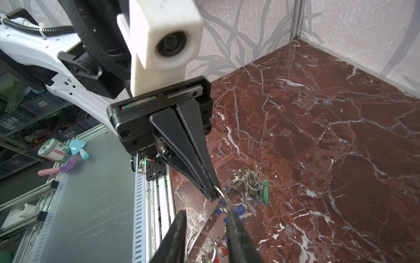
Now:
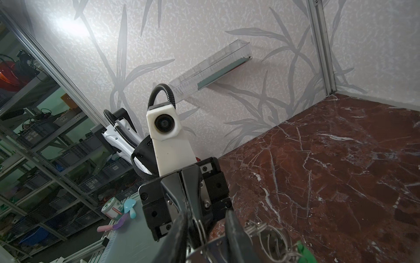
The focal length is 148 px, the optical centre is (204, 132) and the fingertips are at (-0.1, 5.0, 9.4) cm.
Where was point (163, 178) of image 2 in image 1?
[152, 114]
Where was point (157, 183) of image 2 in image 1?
[143, 120]
